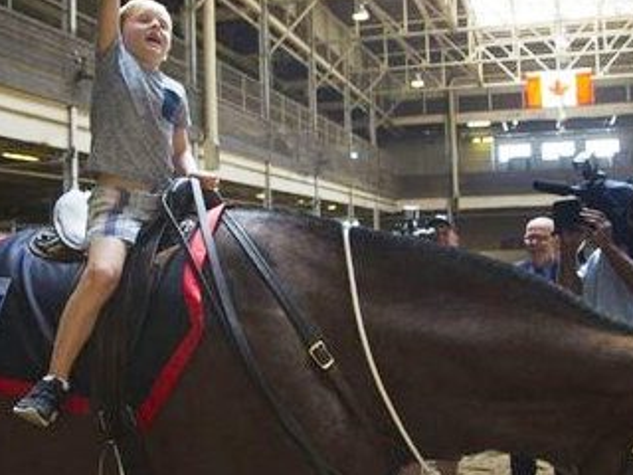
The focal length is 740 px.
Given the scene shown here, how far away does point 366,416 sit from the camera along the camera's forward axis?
1589 mm

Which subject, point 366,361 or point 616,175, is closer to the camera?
point 366,361

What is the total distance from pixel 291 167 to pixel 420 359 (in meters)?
2.97

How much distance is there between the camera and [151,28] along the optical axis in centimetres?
192

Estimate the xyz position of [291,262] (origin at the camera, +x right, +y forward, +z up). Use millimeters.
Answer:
(-58, 1666, -55)

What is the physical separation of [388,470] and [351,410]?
0.17m

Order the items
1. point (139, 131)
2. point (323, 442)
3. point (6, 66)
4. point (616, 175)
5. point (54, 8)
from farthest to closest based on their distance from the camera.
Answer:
point (54, 8) → point (6, 66) → point (616, 175) → point (139, 131) → point (323, 442)

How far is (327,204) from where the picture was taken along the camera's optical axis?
13.6ft

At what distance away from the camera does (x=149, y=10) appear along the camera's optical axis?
1.93m

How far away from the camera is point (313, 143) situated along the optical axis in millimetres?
4369

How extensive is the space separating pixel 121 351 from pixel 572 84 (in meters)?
2.19

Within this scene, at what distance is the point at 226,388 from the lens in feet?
5.08

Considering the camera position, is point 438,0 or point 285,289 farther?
point 438,0

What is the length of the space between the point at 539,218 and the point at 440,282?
166 cm

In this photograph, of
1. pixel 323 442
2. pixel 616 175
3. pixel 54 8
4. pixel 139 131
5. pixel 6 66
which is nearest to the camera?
pixel 323 442

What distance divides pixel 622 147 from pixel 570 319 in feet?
5.13

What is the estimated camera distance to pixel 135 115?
184 cm

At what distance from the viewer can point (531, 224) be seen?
3115 millimetres

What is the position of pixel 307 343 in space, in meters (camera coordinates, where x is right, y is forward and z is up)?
(-0.02, 1.56, -0.22)

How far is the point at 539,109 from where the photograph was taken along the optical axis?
3033 millimetres

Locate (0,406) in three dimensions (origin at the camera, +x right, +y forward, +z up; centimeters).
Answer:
(-77, 177, -41)

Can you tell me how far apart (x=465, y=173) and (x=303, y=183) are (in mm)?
1285

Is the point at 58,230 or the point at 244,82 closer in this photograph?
the point at 58,230
